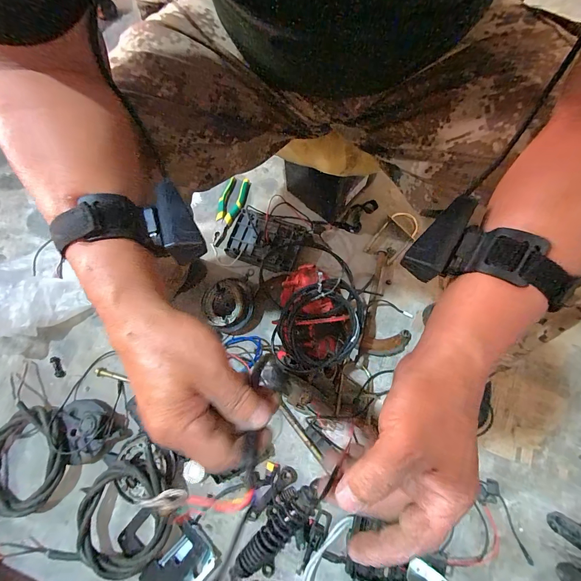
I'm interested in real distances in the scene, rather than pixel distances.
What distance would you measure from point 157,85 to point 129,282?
231mm

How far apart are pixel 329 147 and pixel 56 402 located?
78.6 cm

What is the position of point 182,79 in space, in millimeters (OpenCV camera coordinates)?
(-117, -228, 331)

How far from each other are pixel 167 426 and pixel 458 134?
1.258ft

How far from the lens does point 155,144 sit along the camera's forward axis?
31.8cm

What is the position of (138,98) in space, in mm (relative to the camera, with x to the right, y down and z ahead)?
(-152, -192, 306)

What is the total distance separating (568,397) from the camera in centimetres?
64.6

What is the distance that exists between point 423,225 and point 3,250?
103.8cm

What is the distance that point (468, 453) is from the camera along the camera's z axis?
189 millimetres

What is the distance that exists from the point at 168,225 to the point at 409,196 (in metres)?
0.325

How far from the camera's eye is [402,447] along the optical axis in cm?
18.6

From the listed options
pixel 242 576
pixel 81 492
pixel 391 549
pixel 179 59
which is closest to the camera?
pixel 391 549

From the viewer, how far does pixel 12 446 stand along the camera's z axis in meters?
0.641

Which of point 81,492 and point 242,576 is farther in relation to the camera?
point 81,492

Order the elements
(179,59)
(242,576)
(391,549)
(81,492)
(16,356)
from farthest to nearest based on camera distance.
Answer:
1. (16,356)
2. (81,492)
3. (242,576)
4. (179,59)
5. (391,549)

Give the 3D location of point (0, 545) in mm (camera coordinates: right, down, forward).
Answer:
(-552, 486, 583)

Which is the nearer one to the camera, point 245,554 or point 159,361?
point 159,361

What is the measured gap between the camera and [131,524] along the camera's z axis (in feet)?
2.006

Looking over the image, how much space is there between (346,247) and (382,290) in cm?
13.6

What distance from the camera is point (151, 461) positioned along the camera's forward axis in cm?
58.7

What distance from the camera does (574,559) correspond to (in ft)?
1.891

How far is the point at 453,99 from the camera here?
1.081ft

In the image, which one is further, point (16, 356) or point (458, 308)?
point (16, 356)
